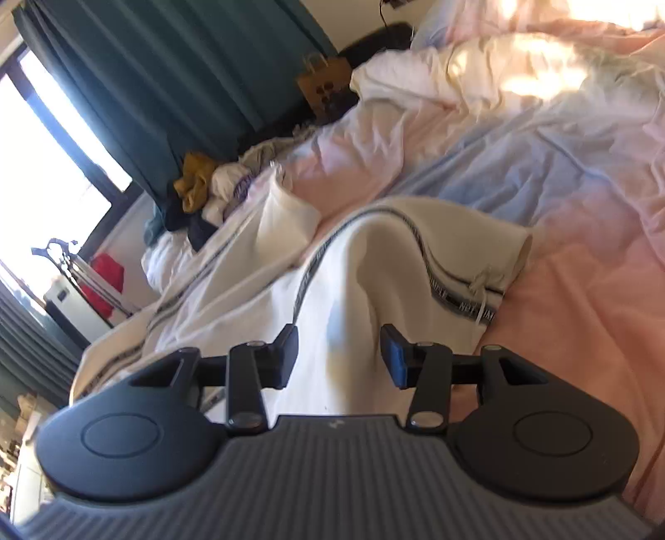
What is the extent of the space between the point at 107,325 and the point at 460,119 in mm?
1377

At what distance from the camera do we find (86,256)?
4.165ft

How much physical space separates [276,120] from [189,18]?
0.846 m

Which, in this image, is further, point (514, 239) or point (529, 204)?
point (529, 204)

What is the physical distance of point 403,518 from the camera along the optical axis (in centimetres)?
3.3

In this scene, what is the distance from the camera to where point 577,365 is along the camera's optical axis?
136 millimetres

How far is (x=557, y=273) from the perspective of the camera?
0.192 m

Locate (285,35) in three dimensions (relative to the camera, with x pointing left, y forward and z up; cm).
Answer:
(32.6, 152.3, 136.5)

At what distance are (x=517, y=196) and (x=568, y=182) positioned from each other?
0.194 feet

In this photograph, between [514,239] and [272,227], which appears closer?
[514,239]

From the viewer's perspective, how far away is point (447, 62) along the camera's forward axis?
462 mm

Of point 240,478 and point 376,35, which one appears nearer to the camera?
point 240,478

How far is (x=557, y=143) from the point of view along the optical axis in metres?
0.271

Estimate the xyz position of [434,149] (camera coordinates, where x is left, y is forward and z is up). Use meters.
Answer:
(-0.138, 0.414, 0.156)

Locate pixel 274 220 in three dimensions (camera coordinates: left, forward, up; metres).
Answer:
(0.091, 0.436, 0.053)

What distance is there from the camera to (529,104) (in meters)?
0.339

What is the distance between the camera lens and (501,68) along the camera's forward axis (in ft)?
1.177

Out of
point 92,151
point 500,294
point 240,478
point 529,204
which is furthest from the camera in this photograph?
point 92,151

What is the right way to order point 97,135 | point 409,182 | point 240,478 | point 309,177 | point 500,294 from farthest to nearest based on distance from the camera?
point 97,135 > point 309,177 > point 409,182 > point 500,294 > point 240,478

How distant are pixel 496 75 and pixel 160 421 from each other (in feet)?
1.740

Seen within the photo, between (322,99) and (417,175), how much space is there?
135.2 centimetres

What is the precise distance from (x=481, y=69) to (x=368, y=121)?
240 millimetres

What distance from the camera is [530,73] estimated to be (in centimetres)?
31.7
